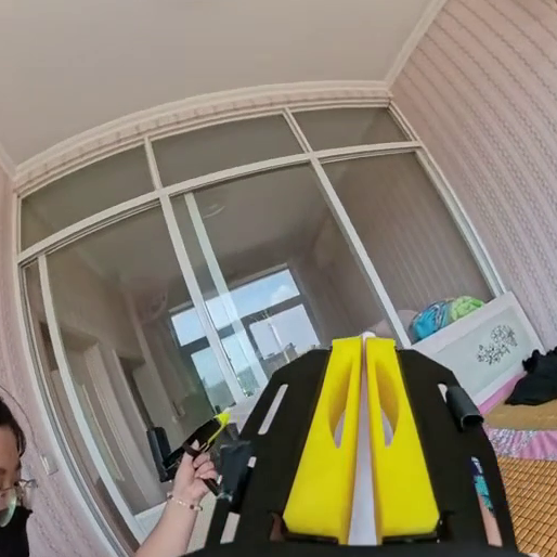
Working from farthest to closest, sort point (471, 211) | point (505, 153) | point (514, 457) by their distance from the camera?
point (471, 211) > point (505, 153) > point (514, 457)

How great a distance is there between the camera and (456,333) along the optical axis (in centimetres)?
149.4

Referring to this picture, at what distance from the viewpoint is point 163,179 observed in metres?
1.90

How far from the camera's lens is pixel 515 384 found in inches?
50.04

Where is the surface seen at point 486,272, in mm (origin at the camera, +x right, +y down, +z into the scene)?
(1447, -94, 1819)

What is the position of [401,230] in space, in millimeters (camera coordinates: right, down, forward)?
(822, -352, 1967)

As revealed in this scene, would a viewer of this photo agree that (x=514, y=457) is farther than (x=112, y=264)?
No

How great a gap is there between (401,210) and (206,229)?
129.9cm

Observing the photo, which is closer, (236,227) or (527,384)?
(527,384)

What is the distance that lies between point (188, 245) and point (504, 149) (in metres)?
2.01

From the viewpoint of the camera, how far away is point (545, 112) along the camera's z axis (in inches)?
45.08

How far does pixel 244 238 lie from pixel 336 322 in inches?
29.14

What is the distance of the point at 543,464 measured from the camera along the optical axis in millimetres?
624

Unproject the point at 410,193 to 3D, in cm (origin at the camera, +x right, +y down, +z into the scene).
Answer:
(92.0, -65.1, 205.2)

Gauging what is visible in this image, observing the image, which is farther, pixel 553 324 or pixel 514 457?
pixel 553 324

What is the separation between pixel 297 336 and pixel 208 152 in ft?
4.39

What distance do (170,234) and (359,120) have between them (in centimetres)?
164.1

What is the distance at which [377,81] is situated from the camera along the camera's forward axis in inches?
89.02

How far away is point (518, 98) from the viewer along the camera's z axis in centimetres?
127.8

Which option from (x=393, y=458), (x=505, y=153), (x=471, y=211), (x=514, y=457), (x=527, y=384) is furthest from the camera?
(x=471, y=211)

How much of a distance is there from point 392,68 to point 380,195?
1.19 meters

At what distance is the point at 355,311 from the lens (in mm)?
1729

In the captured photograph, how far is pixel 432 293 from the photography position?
1.86 m
